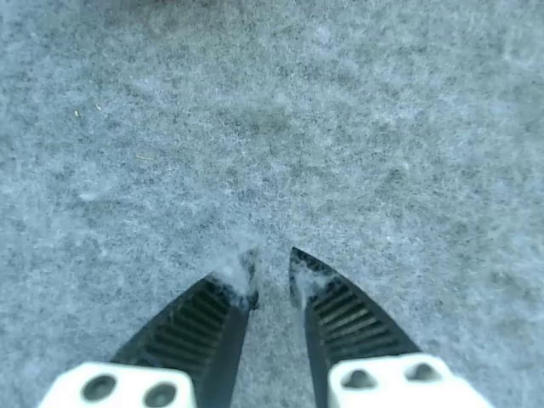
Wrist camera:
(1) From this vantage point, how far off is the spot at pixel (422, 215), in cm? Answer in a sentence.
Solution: The distance between the lens and the spot at pixel (422, 215) is 13.2 cm.
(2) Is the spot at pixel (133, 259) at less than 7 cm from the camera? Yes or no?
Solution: No
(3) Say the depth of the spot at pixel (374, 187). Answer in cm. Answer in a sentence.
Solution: The spot at pixel (374, 187) is at a depth of 13.4 cm.
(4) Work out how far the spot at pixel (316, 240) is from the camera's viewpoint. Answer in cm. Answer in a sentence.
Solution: The estimated depth of the spot at pixel (316, 240) from the camera is 13.3 cm.
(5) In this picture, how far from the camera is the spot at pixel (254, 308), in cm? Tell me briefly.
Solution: The spot at pixel (254, 308) sits 13.0 cm from the camera.
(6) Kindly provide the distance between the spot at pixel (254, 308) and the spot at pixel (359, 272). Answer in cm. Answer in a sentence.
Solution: The straight-line distance between the spot at pixel (254, 308) and the spot at pixel (359, 272) is 3.8 cm.
